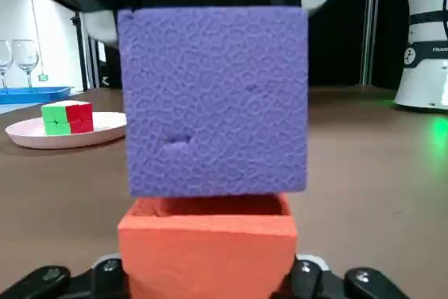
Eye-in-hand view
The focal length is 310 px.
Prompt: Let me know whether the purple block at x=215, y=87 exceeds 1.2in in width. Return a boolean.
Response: true

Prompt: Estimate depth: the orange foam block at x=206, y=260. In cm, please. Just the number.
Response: 10.4

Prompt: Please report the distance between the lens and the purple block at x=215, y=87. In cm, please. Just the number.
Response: 9.0

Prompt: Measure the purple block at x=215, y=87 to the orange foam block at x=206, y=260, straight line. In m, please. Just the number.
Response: 0.058

